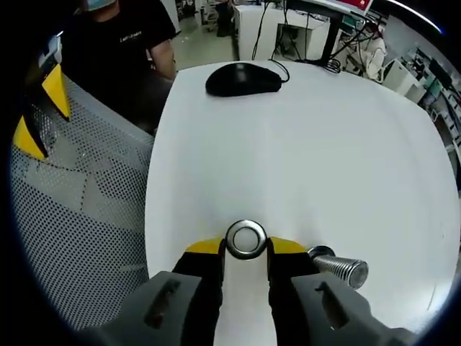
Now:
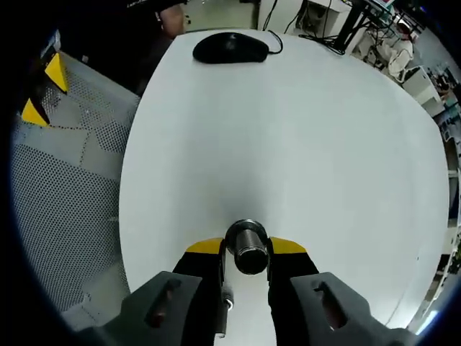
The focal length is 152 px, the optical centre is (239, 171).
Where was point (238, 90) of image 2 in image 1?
[261, 122]
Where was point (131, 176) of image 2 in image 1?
[153, 226]
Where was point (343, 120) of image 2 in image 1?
[357, 136]
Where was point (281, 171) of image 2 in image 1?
[322, 197]
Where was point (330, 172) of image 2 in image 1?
[360, 187]
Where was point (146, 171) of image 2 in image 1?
[173, 220]
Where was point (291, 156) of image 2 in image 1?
[326, 180]
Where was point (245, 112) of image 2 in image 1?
[274, 144]
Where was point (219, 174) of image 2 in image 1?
[263, 212]
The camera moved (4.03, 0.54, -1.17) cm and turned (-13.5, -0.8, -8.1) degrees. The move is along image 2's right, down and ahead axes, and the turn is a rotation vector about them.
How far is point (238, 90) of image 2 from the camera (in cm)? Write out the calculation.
Match in image 1: (261, 122)
Lens distortion: too large to triangulate
Depth by eye ~ 16.9 cm
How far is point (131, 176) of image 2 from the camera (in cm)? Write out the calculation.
Match in image 1: (153, 226)
Lens distortion: too large to triangulate
Depth by eye ~ 14.9 cm
